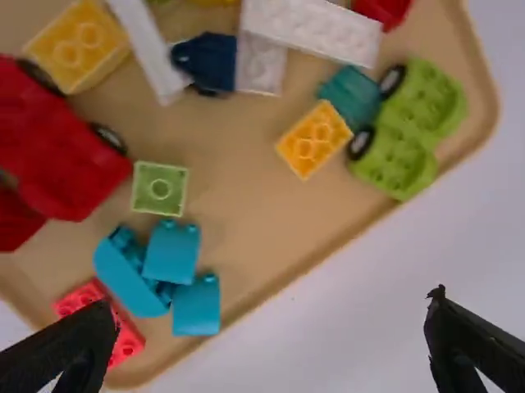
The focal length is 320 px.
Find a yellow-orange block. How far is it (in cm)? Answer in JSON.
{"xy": [313, 139], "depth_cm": 21.8}
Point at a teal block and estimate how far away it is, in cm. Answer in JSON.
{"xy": [349, 97], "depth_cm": 22.4}
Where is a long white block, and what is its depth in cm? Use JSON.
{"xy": [313, 28], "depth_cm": 20.4}
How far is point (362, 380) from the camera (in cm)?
29.4
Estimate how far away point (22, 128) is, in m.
0.182
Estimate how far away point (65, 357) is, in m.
0.072
